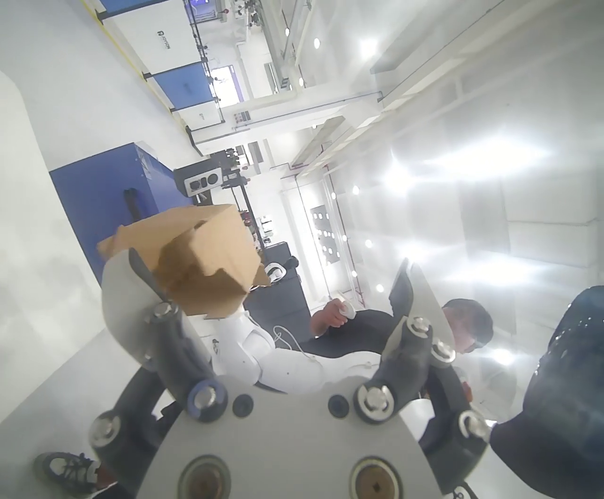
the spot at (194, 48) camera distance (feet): 11.1
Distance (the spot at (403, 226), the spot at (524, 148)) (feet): 9.9
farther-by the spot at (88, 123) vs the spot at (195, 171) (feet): 4.8
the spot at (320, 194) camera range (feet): 26.9
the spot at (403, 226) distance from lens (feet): 20.6
